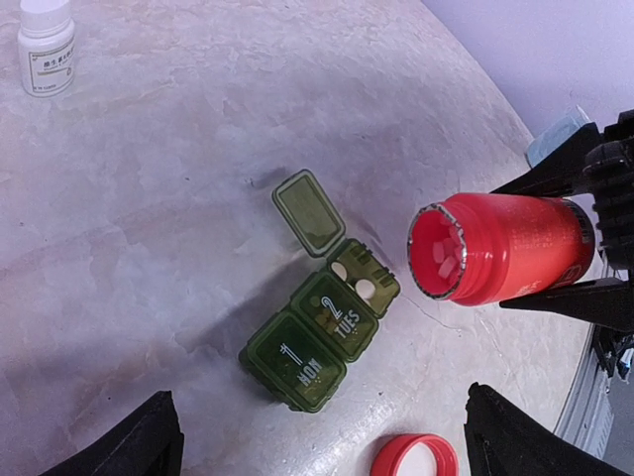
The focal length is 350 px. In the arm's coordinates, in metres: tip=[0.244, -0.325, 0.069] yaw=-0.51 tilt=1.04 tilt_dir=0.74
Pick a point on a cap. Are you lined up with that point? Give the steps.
Cap: at (52, 14)
Where the gripper would land if it went straight down: (255, 412)
Error right in the picture: about -0.143 m
Error up in the picture: about 0.149 m
Picture right, in the arm's axes = (cos(yaw), sin(yaw)) = (cos(-0.51), sin(-0.51)) = (0.873, -0.488)
Picture up, in the arm's axes = (-sin(yaw), cos(yaw)) = (0.488, 0.873)
Move = error right * picture right + error up * picture up = -0.143 * (0.873, -0.488) + 0.149 * (0.488, 0.873) = (-0.052, 0.200) m
New position = tip + move = (0.244, -0.325) + (-0.052, 0.200) = (0.192, -0.125) m
Distance to move = sqrt((-0.052)^2 + 0.200^2) = 0.207 m
Lined up (within 0.02 m)? 0.207 >= 0.02, so no
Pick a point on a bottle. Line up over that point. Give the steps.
Bottle: at (480, 248)
Where the gripper would land if it went straight down: (255, 412)
Error right in the picture: about 0.058 m
Error up in the picture: about 0.056 m
Picture right, in the arm's axes = (cos(yaw), sin(yaw)) = (cos(-0.51), sin(-0.51)) = (0.873, -0.488)
Picture up, in the arm's axes = (-sin(yaw), cos(yaw)) = (0.488, 0.873)
Move = error right * picture right + error up * picture up = 0.058 * (0.873, -0.488) + 0.056 * (0.488, 0.873) = (0.078, 0.021) m
New position = tip + move = (0.244, -0.325) + (0.078, 0.021) = (0.322, -0.304) m
Distance to move = sqrt(0.078^2 + 0.021^2) = 0.081 m
Lined up before the move (within 0.02 m)? 0.081 >= 0.02, so no
